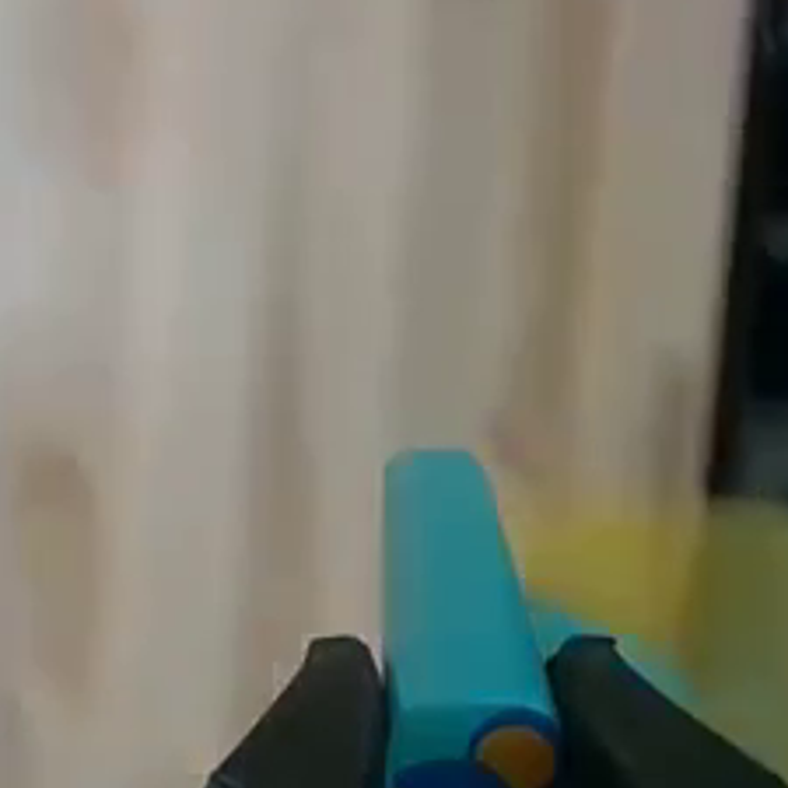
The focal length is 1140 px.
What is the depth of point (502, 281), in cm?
41.7
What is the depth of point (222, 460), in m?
0.383
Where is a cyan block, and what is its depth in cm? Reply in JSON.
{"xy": [460, 691], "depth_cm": 9.1}
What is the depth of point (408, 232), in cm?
40.1
